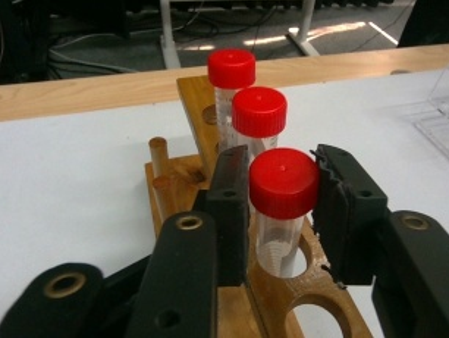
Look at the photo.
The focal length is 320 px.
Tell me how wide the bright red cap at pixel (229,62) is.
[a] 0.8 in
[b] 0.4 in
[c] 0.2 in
a
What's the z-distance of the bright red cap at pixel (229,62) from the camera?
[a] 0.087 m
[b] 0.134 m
b
